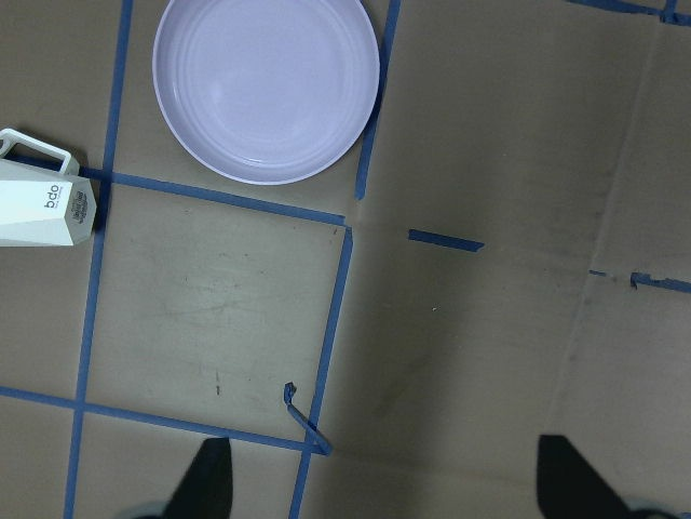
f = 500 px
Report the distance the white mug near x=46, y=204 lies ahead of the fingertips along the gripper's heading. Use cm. 27.1
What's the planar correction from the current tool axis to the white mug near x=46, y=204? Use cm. left by 26.8; up by 7.7
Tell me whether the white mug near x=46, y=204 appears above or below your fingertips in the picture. above
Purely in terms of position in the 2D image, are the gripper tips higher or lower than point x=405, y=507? higher
